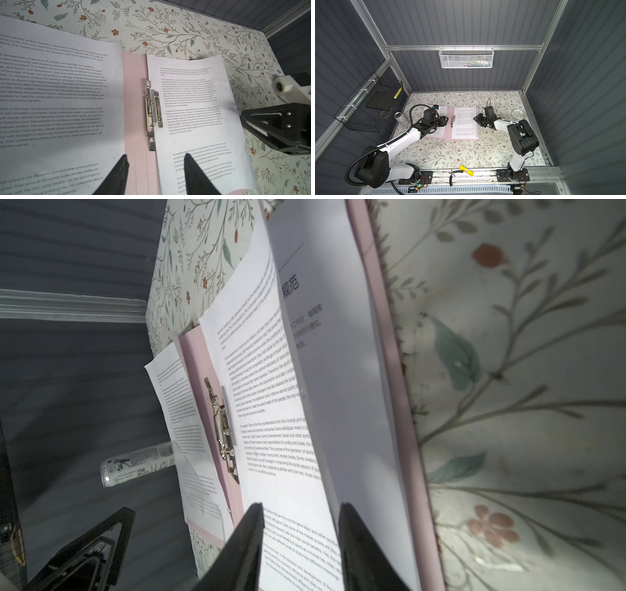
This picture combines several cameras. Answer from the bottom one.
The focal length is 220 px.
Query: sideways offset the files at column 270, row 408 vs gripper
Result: Estimate: 1.0 in left.
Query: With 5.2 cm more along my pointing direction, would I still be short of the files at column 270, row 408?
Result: Yes
